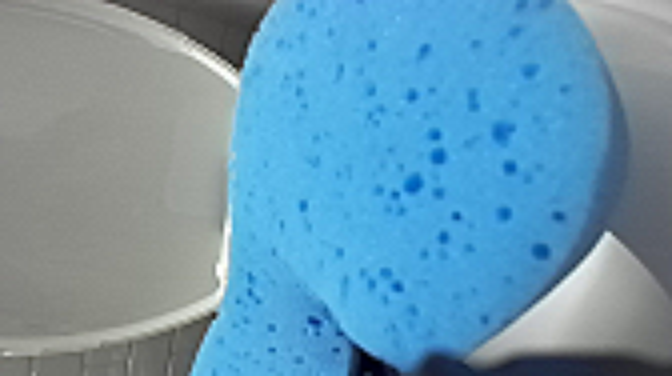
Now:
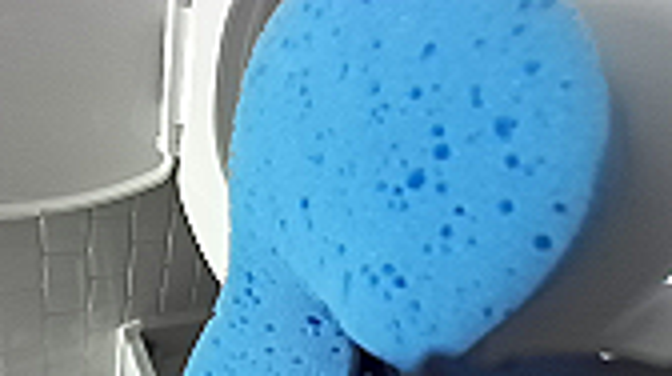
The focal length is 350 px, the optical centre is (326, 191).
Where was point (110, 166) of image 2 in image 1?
[169, 292]
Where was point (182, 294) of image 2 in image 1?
out of view
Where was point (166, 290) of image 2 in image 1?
out of view
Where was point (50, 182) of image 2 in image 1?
[112, 311]
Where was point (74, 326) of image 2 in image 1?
out of view
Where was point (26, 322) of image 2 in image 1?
out of view
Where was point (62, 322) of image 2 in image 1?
out of view
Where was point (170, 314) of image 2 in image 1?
out of view
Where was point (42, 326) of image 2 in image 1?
out of view
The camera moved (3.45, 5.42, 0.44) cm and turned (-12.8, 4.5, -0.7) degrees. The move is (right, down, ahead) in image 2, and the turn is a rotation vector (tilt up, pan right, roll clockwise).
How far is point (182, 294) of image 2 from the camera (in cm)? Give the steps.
Match in image 1: out of view, so can't triangulate
Depth: about 91.7 cm
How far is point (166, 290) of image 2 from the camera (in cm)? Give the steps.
Match in image 1: out of view, so can't triangulate
Depth: about 88.2 cm
